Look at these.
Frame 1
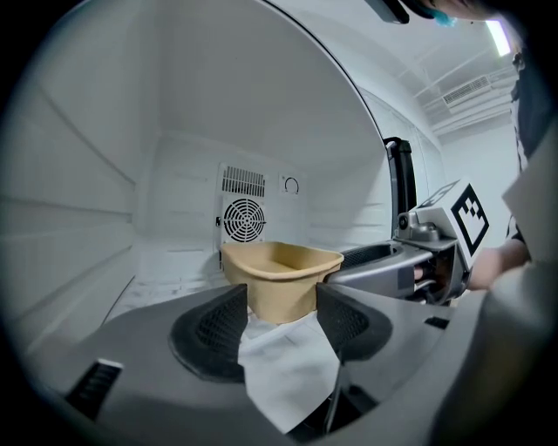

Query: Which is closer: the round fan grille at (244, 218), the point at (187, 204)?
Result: The point at (187, 204).
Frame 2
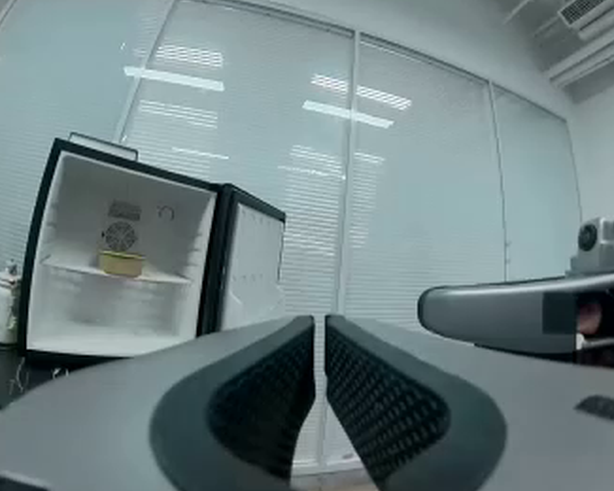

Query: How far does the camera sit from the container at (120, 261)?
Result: Roughly 60.0 cm.
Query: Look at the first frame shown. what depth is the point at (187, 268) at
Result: Roughly 17.8 cm.
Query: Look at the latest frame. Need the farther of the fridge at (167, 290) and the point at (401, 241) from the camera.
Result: The point at (401, 241).
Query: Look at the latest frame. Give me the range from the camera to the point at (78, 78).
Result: Roughly 101.1 cm.
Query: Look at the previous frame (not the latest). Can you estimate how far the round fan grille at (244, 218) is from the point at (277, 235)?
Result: Roughly 9.3 cm.
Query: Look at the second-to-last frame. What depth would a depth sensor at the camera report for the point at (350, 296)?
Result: Roughly 6.2 cm.
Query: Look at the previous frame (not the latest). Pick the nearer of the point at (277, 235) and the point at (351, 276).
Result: The point at (351, 276).
